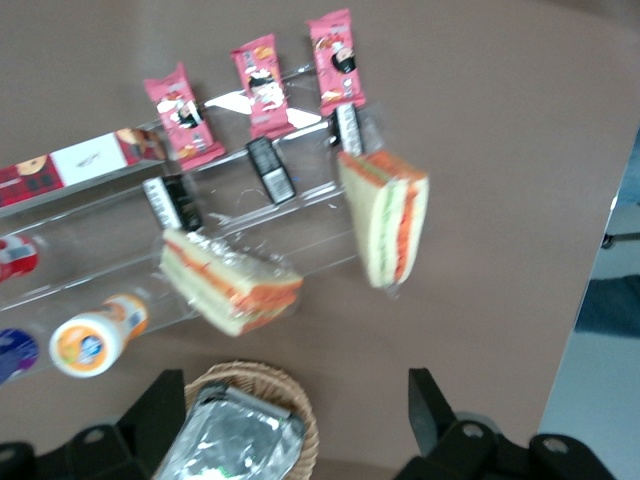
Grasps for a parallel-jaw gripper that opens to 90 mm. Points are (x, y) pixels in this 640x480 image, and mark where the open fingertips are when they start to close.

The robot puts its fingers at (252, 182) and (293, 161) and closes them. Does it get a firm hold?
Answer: Yes

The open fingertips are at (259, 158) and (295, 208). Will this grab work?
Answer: No

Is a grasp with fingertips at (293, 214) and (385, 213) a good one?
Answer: No

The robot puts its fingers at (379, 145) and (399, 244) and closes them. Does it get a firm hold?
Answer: No

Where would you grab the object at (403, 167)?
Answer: [[348, 209], [435, 181]]

